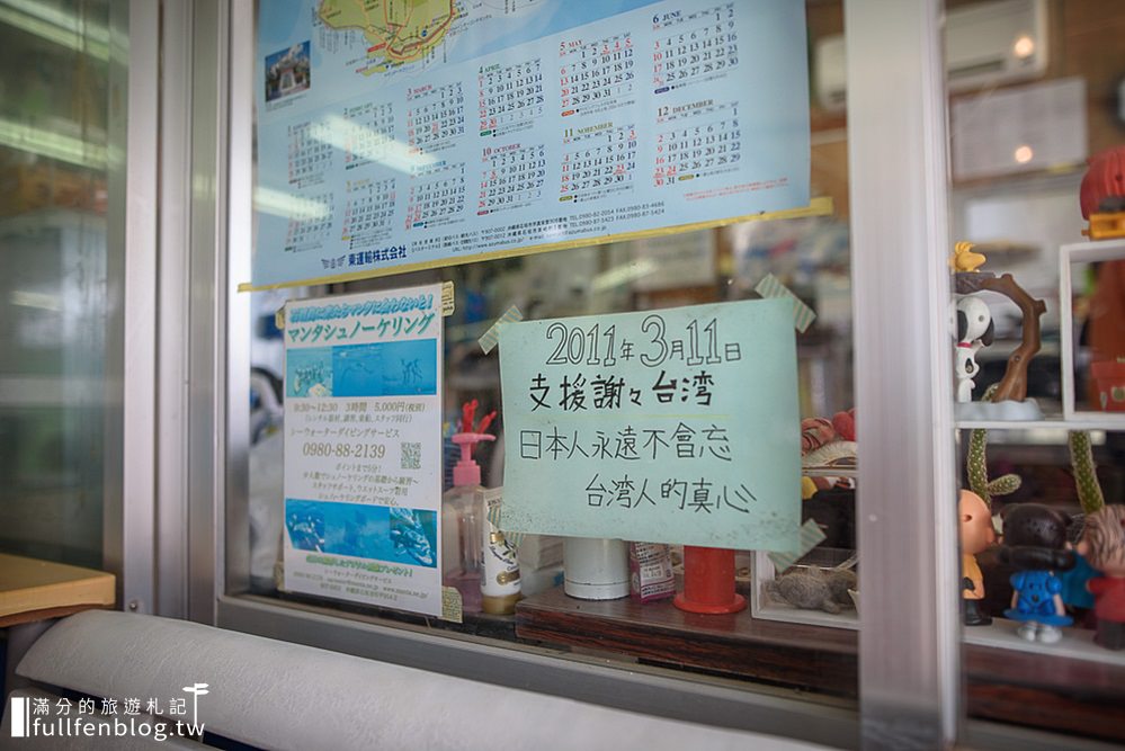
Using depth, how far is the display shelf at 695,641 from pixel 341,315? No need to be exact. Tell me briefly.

The estimated distance from pixel 341,315 to the display shelf at 695,641 is 52 cm.

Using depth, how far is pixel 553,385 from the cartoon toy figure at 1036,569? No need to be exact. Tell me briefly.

The estimated distance from the cartoon toy figure at 1036,569 to pixel 553,385 is 44 cm.

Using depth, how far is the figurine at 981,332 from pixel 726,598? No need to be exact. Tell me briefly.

The estimated distance from pixel 726,598 to the figurine at 981,332 is 33 cm.

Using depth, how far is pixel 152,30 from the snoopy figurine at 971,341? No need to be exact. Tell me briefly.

The estimated distance from the snoopy figurine at 971,341 to pixel 152,30 is 103 cm.

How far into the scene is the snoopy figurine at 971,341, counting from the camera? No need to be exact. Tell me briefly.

The snoopy figurine at 971,341 appears at a camera distance of 88 cm.

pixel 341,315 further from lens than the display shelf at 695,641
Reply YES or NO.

YES

